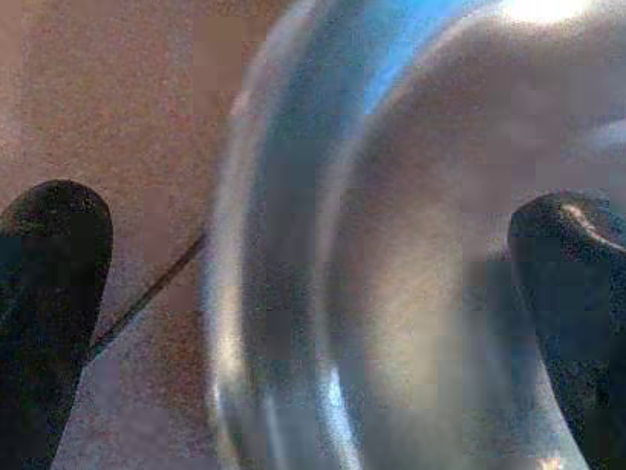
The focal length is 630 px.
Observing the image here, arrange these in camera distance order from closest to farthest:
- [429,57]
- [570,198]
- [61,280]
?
1. [61,280]
2. [570,198]
3. [429,57]

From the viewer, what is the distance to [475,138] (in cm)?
12.0

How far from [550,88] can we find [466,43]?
2.0cm

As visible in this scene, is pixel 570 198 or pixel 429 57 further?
pixel 429 57

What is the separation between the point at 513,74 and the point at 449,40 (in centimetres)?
1.6

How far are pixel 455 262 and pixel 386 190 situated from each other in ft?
0.059

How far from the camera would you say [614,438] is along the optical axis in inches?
3.01

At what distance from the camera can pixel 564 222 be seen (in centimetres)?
9.0

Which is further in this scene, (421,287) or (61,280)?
(421,287)

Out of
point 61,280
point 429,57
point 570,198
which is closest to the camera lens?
point 61,280

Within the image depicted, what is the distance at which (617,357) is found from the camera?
0.246 feet

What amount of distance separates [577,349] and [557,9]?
0.263 ft

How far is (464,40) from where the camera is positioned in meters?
0.123

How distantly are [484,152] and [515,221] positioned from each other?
0.086 ft

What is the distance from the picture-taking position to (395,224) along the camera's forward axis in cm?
11.1

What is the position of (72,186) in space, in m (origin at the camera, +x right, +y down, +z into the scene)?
(-0.037, -0.007, 0.092)

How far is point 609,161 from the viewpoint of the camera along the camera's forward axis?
0.126 m

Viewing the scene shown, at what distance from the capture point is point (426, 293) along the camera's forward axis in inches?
4.26

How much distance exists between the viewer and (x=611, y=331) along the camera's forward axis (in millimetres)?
76

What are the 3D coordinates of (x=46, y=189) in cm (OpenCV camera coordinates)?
(-4.0, -0.7, 9.0)

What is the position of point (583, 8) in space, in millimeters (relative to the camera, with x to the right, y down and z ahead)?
(58, -48, 132)
